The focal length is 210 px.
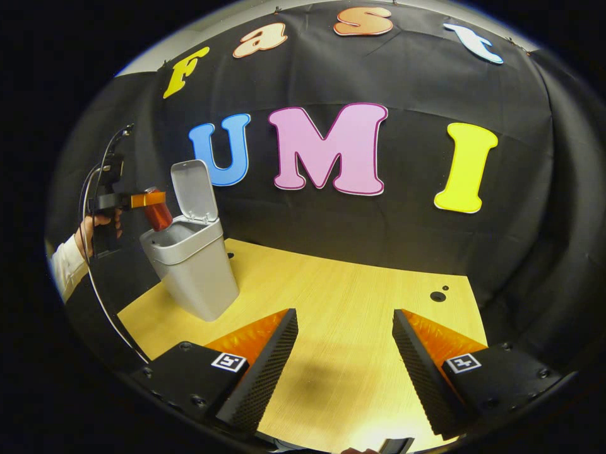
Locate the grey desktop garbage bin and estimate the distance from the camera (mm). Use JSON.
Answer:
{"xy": [192, 267], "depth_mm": 441}

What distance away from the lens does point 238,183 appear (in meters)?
0.76

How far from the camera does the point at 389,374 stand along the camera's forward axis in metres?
0.30

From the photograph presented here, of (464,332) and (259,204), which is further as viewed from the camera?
(259,204)

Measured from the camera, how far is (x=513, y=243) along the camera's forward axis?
1.282 ft

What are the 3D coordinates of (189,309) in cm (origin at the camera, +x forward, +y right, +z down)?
(49.6, -35.7, 27.1)

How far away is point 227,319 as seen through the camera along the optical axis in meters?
0.51

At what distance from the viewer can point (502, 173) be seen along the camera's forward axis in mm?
331

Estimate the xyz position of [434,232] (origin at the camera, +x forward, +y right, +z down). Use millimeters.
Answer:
(524, 398, 19)

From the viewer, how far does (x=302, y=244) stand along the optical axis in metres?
0.79

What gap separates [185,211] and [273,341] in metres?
0.64

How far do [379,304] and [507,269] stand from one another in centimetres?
53.3

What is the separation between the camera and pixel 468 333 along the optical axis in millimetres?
329

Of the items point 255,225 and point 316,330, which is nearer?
point 316,330

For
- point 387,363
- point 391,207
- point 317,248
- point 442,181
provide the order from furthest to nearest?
point 317,248 → point 391,207 → point 442,181 → point 387,363

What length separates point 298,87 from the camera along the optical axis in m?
0.46

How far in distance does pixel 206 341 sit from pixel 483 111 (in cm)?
102.1

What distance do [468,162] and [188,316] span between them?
0.96m

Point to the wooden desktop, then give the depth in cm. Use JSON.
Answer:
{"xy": [336, 316], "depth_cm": 50.5}
